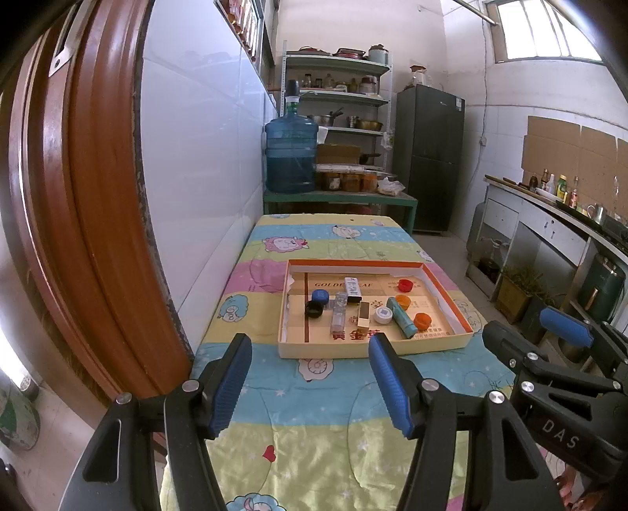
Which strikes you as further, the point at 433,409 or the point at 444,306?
the point at 444,306

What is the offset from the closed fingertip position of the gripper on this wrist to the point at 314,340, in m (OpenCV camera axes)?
(0.005, 0.060, 0.210)

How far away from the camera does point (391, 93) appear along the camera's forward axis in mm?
1739

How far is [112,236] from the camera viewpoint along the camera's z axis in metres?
0.149

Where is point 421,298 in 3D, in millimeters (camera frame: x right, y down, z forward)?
(211, 46, 427)

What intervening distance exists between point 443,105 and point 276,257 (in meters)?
2.176

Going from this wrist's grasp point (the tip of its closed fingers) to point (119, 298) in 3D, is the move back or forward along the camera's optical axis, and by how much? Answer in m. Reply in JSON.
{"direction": "forward", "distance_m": 0.030}

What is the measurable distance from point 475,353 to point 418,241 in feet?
6.334

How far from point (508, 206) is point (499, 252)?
1.168 ft

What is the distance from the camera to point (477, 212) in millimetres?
1511

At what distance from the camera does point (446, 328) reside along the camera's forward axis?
0.358 meters

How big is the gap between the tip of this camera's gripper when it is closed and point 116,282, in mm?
172

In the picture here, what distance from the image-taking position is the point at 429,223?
7.180 feet

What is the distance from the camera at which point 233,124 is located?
1.553ft

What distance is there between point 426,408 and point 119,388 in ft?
0.840

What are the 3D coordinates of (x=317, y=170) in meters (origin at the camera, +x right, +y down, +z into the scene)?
(0.032, -0.530, 1.154)

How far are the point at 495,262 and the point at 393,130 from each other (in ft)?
4.995

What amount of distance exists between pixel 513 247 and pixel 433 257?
30.09 inches

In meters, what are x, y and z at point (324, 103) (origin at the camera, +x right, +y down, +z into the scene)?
(0.127, -1.687, 1.950)

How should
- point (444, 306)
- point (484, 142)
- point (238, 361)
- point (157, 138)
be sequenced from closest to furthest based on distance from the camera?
point (238, 361) < point (157, 138) < point (444, 306) < point (484, 142)

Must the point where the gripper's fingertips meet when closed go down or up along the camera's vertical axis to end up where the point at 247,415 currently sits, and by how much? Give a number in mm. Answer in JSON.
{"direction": "down", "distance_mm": 124}

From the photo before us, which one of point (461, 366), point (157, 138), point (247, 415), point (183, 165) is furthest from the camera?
point (461, 366)

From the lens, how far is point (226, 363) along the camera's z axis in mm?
86

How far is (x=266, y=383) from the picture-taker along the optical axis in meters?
0.273

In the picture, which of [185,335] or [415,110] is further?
[415,110]

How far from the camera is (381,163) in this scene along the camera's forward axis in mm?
2063

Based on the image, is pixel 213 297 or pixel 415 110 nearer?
pixel 213 297
